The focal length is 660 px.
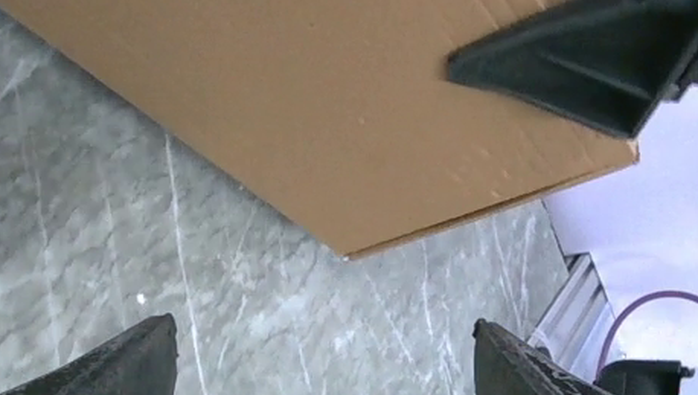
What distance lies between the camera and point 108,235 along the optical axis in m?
0.330

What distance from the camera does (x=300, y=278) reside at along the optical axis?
16.55 inches

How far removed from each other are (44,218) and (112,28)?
9.3 centimetres

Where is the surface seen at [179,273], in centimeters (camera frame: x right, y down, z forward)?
(-9.2, 4.2, 35.4)

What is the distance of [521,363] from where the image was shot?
11.0cm

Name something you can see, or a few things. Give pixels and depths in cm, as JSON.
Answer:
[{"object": "box", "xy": [300, 52], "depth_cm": 29.0}]

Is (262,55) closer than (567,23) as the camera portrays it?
No

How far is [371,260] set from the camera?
477mm

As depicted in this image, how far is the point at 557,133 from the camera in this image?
0.960 ft

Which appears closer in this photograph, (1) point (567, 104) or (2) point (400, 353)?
(1) point (567, 104)

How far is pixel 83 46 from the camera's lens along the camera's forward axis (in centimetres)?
31.1

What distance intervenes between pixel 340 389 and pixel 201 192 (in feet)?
0.513

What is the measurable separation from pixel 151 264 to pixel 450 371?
27.4cm

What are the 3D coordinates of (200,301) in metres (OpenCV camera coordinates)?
(-0.082, 0.058, 0.360)

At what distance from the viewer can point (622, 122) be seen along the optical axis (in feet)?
0.886

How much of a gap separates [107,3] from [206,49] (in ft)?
0.148

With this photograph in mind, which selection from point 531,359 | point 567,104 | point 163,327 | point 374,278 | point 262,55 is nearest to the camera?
point 531,359

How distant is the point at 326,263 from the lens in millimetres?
444
